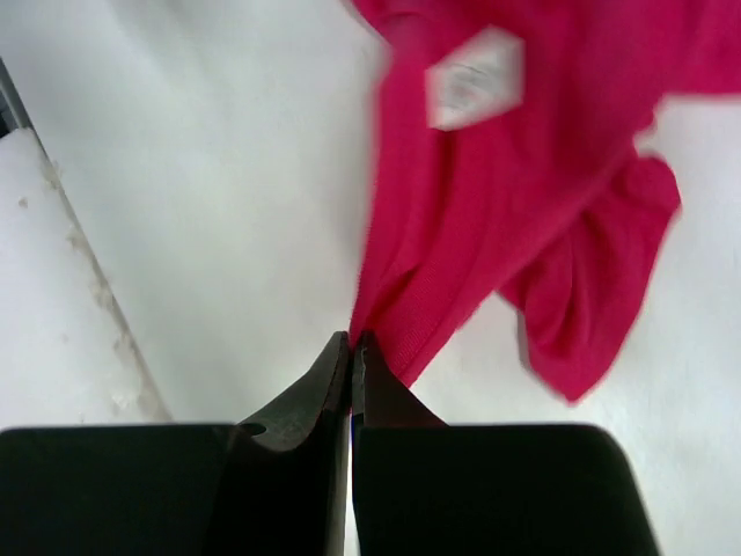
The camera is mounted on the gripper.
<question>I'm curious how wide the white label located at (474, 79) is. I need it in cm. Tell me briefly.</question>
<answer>Somewhere near 5.0 cm.</answer>
